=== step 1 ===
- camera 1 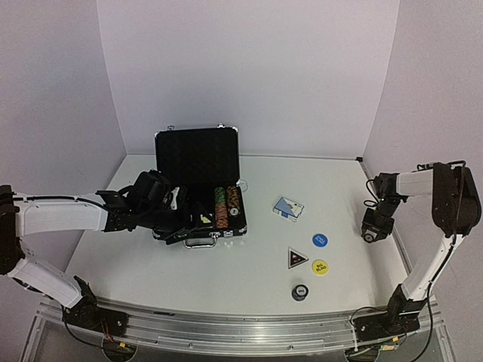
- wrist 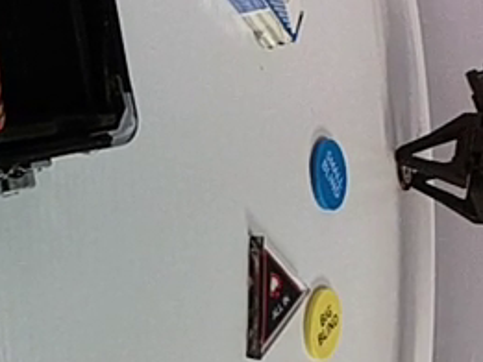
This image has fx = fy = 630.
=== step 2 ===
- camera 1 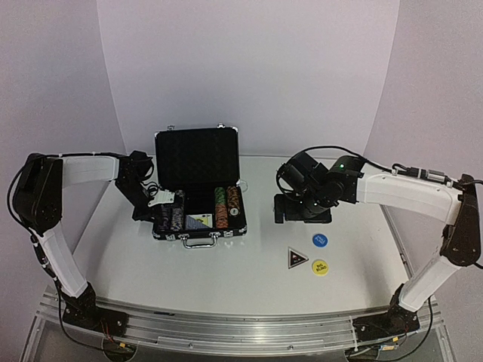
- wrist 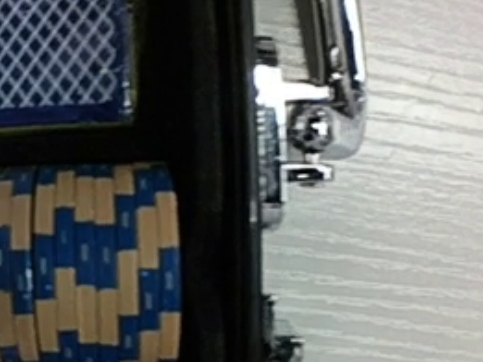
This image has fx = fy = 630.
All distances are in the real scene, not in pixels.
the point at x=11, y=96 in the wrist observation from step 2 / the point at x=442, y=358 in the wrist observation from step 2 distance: 12.5 cm
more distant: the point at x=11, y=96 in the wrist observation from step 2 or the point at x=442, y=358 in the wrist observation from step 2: The point at x=442, y=358 in the wrist observation from step 2
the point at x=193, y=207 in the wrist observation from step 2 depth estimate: 10.7 cm
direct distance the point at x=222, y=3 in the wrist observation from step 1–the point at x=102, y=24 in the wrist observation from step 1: 14.2 cm
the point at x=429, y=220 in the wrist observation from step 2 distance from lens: 15.8 cm
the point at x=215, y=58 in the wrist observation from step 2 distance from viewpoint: 10.5 cm
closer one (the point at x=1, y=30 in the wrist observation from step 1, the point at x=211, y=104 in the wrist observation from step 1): The point at x=1, y=30 in the wrist observation from step 1
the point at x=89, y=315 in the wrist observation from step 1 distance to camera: 25.4 cm
